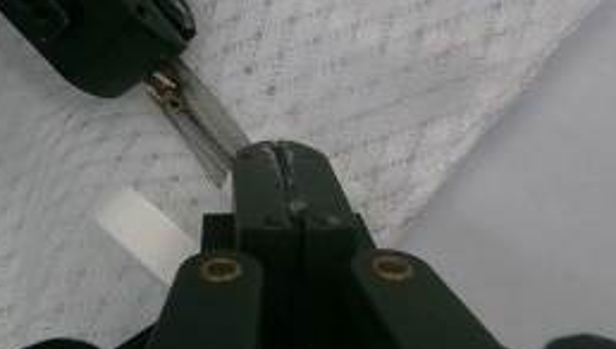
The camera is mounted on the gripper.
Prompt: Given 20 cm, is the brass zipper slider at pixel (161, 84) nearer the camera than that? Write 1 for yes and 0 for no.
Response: 1

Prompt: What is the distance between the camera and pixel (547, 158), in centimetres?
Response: It's about 11.4 cm away.

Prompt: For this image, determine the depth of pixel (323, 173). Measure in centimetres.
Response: That's 8.8 cm.

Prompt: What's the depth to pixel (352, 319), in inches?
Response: I'd estimate 2.8 in.

